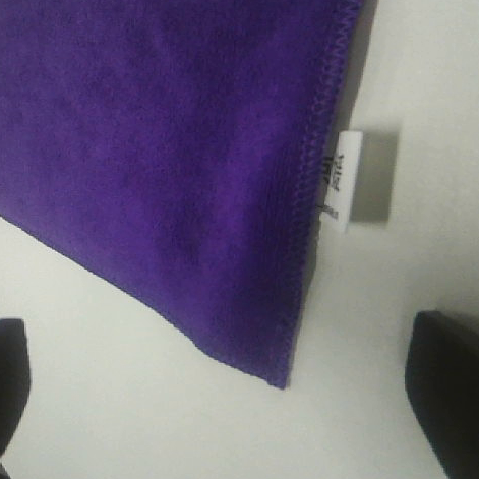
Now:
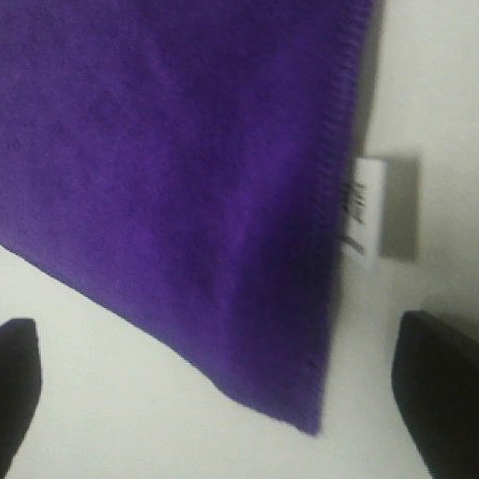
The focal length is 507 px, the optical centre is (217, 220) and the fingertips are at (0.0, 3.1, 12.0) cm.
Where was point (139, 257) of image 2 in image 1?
[131, 226]
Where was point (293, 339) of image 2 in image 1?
[270, 298]
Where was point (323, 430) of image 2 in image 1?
[291, 383]
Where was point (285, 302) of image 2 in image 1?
[265, 264]
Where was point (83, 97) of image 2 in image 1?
[87, 72]
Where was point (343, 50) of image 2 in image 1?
[336, 30]
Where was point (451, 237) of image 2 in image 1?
[417, 204]
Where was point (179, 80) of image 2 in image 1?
[179, 57]
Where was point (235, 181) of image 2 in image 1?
[225, 153]
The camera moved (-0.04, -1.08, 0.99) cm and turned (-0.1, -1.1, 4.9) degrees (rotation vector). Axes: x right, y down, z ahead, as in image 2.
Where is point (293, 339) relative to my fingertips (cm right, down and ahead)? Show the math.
Same point in image 1: (270, 298)
Lens distortion: small
Without the rotation = (270, 298) rotated by (0.1, 1.1, -4.9) degrees = (286, 292)
Disparity in y = 292 - 339 = -47 px
Pixels from centre = 292 - 220 = 72 px
Depth = (focal length * move down - pixels from centre * move ahead) / disparity = (507 * (-1.08) - 72 * 0.99) / (-47) = (-547.56 - 71.28) / (-47) = -618.84 / (-47) = 13.2 cm
Right of the camera = (x - centre x) * depth / focal length = (293 - 217) * 13.2 / 507 = 2.0 cm
Down from the camera = (y - centre y) * depth / focal length = (339 - 220) * 13.2 / 507 = 3.1 cm
Offset = (right, down, depth) - fingertips = (2.0, 3.1, 13.2) - (0.0, 3.1, 12.0) = (2.0, 0.0, 1.2) cm
If I closed now, would that point be between the fingertips? maybe
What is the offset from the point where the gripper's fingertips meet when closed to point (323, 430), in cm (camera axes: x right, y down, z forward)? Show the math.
Same point in image 1: (291, 383)
Lens distortion: small
Without the rotation = (291, 383) rotated by (0.1, 1.1, -4.9) degrees = (315, 375)
Disparity in y = 375 - 430 = -55 px
Pixels from centre = 375 - 220 = 155 px
Depth = (focal length * move down - pixels from centre * move ahead) / disparity = (507 * (-1.08) - 155 * 0.99) / (-55) = (-547.56 - 153.45) / (-55) = -701.01 / (-55) = 12.7 cm
Right of the camera = (x - centre x) * depth / focal length = (323 - 217) * 12.7 / 507 = 2.7 cm
Down from the camera = (y - centre y) * depth / focal length = (430 - 220) * 12.7 / 507 = 5.3 cm
Offset = (right, down, depth) - fingertips = (2.7, 5.3, 12.7) - (0.0, 3.1, 12.0) = (2.7, 2.2, 0.7) cm
If I closed now, would that point be between the fingertips? no
